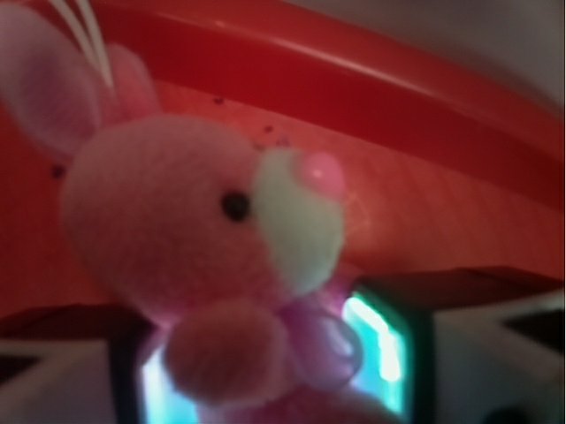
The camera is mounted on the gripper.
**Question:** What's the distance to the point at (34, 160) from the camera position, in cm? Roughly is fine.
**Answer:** Estimated at 8cm.

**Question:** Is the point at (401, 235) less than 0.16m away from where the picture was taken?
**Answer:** yes

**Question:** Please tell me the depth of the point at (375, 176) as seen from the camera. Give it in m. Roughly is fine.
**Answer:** The camera is 0.09m from the point at (375, 176).

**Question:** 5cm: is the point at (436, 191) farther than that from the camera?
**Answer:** yes

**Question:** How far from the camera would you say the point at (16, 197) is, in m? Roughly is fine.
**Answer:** It's about 0.08m away.

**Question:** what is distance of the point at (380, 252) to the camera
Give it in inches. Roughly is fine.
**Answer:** Around 4in.

